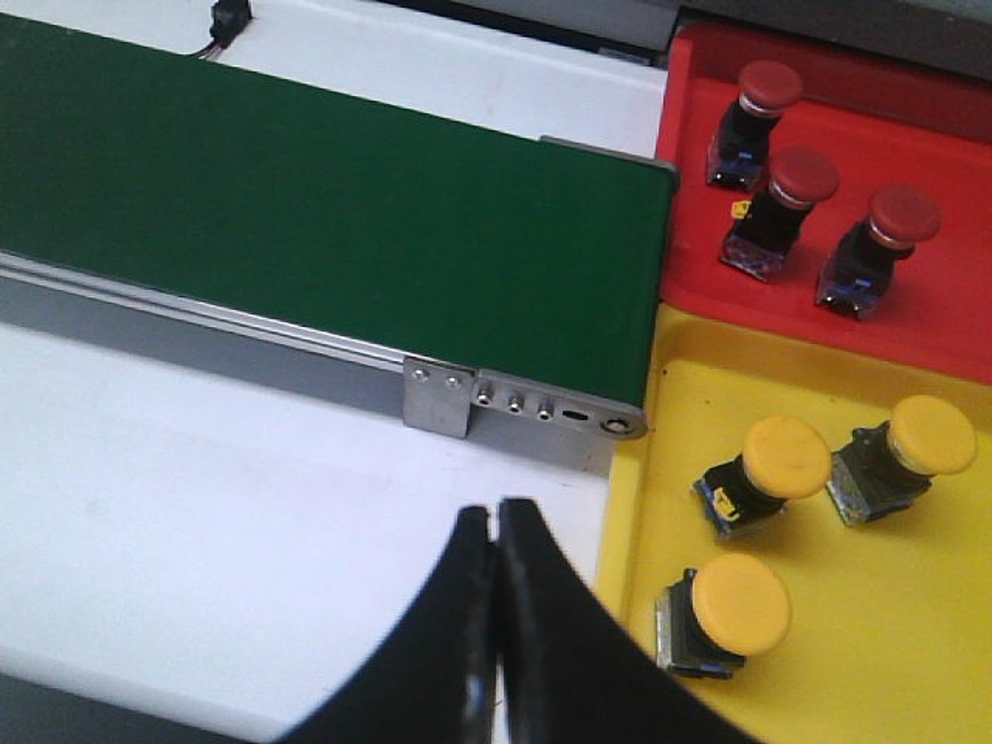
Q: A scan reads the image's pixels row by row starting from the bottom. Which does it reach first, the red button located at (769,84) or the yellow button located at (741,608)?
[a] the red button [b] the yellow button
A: b
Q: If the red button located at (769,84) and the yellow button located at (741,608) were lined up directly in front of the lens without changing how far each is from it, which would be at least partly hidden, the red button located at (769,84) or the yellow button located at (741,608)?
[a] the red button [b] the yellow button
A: a
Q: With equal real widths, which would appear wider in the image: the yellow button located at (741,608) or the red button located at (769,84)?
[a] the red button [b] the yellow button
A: b
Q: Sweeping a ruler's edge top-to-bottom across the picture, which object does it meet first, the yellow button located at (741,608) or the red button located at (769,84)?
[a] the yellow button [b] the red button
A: b
